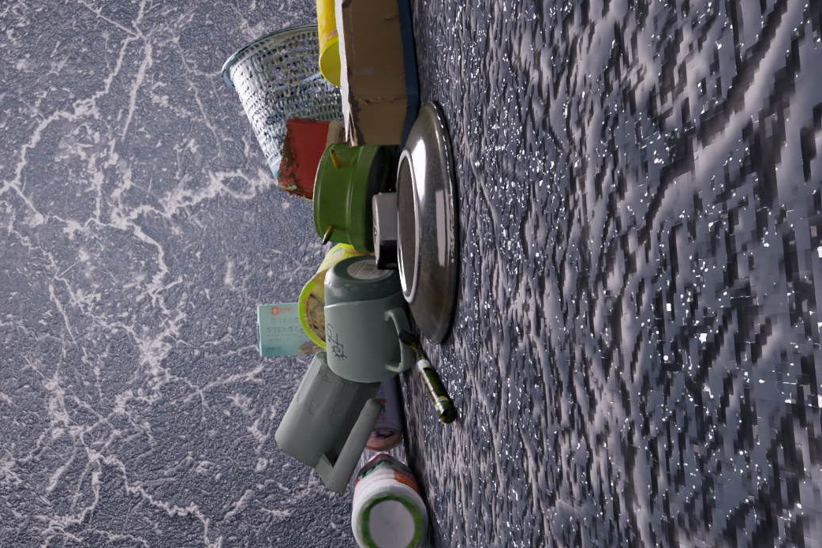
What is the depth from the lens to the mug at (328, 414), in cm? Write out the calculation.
Edge pixels: (378, 384), (326, 487)
True size across the view ≈ 12.2 cm
Apparent size = √((378 − 326)² + (487 − 384)²) = 115 px
Focal length ≈ 720 px
Distance = focal length × true size ÷ apparent size = 720 × 12.2 ÷ 115 = 76.4 cm
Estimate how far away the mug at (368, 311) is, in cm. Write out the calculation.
Edge pixels: (368, 255), (368, 383)
True size across the view ≈ 12.6 cm
Apparent size = 383 − 255 = 128 px
Distance = focal length × true size ÷ apparent size = 720 × 12.6 ÷ 128 = 70.9 cm
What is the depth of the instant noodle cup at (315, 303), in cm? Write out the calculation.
Edge pixels: (348, 244), (309, 338)
True size across the view ≈ 12.1 cm
Apparent size = √((348 − 309)² + (338 − 244)²) = 102 px
Distance = focal length × true size ÷ apparent size = 720 × 12.1 ÷ 102 = 85.4 cm
